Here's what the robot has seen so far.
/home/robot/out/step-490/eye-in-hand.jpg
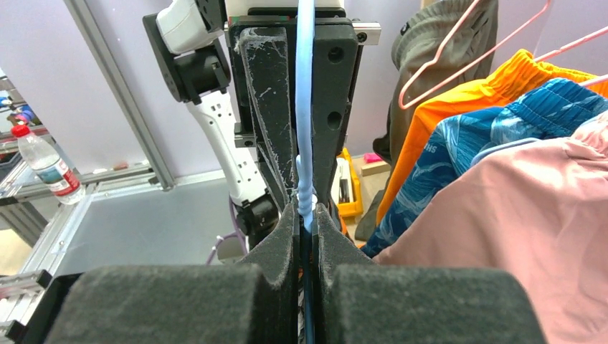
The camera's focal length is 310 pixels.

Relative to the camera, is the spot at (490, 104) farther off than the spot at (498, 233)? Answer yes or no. Yes
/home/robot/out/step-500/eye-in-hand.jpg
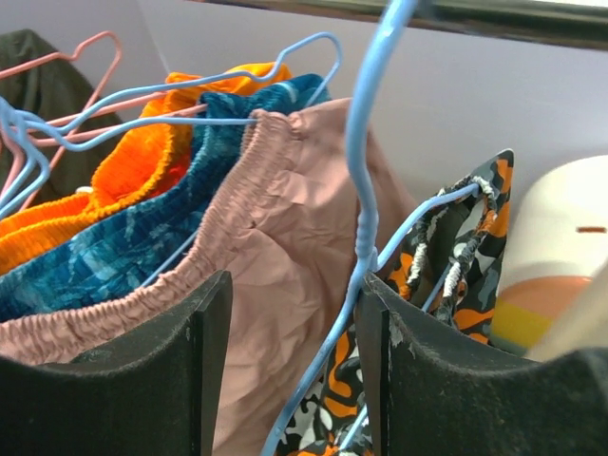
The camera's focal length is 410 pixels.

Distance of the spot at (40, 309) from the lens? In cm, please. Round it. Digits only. 28
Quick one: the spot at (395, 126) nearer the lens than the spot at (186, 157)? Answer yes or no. No
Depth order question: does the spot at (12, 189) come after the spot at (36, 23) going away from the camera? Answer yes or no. No
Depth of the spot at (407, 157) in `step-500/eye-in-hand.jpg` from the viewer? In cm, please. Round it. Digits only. 61
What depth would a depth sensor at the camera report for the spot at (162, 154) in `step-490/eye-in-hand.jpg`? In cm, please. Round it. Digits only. 83
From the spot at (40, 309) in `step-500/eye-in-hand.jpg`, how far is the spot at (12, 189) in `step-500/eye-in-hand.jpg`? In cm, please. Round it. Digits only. 10
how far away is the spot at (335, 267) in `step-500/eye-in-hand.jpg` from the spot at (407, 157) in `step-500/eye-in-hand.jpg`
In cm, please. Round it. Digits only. 32
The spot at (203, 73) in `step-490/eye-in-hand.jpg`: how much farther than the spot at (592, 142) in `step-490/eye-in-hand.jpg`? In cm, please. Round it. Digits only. 26
